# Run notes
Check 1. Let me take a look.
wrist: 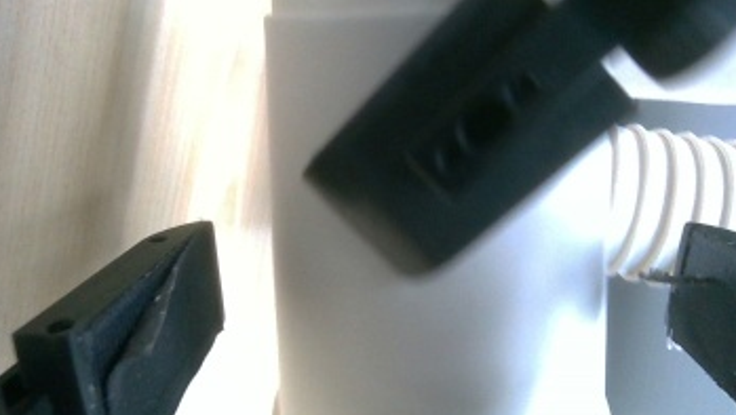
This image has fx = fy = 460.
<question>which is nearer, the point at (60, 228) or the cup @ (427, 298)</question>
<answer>Going with the cup @ (427, 298).</answer>
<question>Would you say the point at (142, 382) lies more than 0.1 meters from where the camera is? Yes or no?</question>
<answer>no</answer>
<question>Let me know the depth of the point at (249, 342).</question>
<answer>About 0.22 meters from the camera.</answer>
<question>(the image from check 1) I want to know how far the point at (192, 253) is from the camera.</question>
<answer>Close to 0.08 meters.</answer>
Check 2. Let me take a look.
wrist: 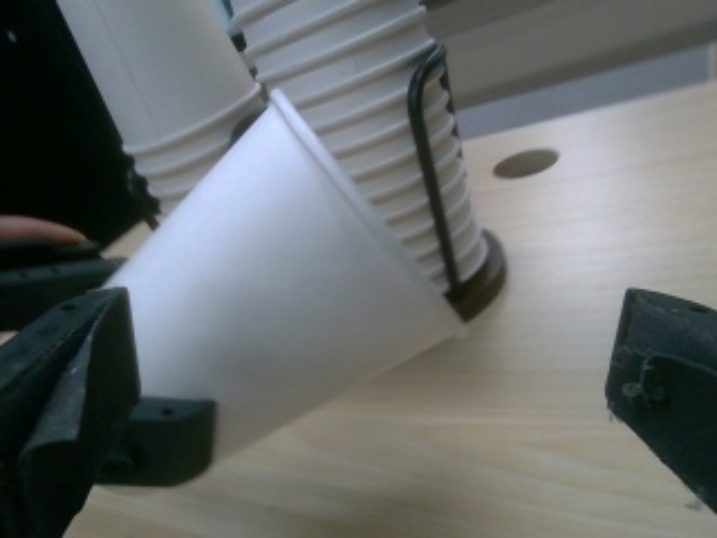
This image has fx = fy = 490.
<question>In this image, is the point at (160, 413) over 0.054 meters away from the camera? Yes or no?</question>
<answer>yes</answer>
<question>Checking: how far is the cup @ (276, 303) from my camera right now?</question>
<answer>Somewhere near 0.11 meters.</answer>
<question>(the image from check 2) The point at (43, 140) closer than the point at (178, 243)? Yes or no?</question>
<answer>no</answer>
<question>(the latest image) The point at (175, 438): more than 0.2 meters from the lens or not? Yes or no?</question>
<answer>no</answer>
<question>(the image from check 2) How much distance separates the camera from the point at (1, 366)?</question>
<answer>Its depth is about 0.06 meters.</answer>
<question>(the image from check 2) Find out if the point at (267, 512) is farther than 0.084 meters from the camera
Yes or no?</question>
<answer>yes</answer>
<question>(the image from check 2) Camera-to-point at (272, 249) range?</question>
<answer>Depth: 0.11 meters.</answer>
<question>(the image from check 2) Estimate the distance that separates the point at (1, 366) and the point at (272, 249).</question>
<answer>Just about 0.06 meters.</answer>
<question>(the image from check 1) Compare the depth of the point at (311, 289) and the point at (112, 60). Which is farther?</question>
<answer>The point at (112, 60) sits farther back.</answer>
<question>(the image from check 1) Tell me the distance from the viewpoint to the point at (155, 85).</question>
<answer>The camera is 0.14 meters from the point at (155, 85).</answer>
